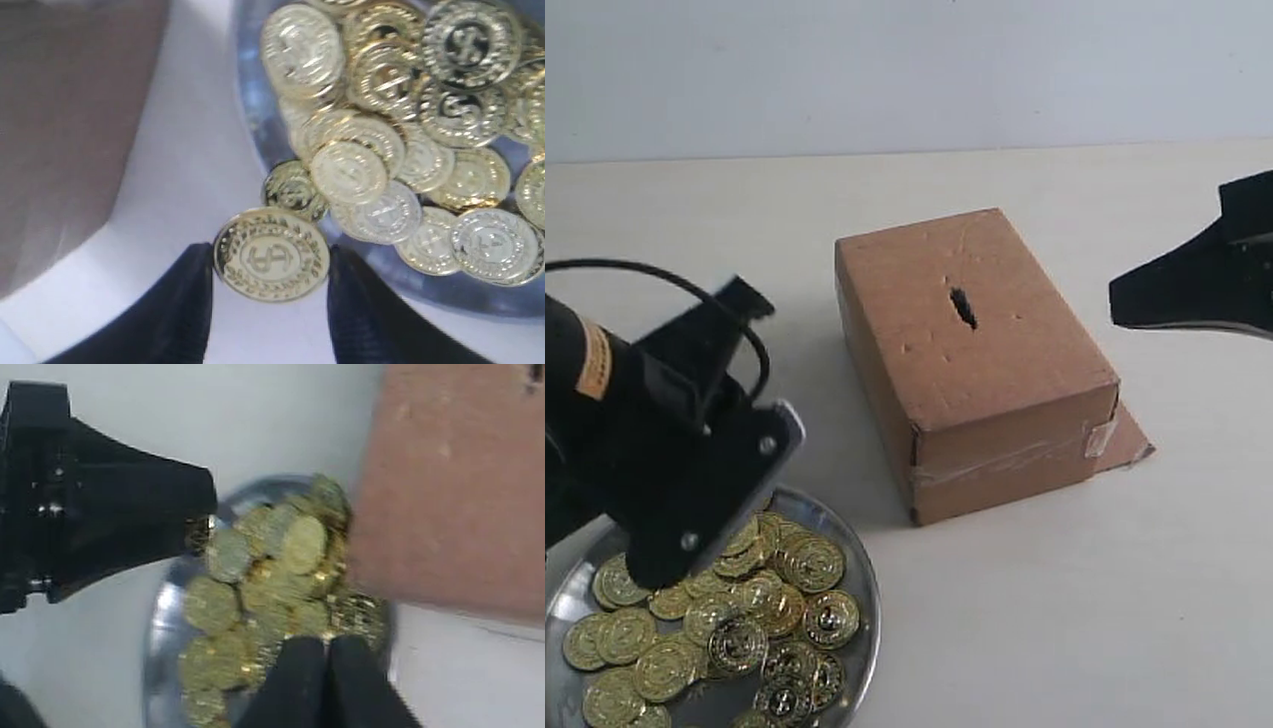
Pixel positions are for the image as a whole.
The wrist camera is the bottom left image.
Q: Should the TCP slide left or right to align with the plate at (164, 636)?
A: Left.
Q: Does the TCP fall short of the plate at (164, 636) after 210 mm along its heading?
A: Yes.
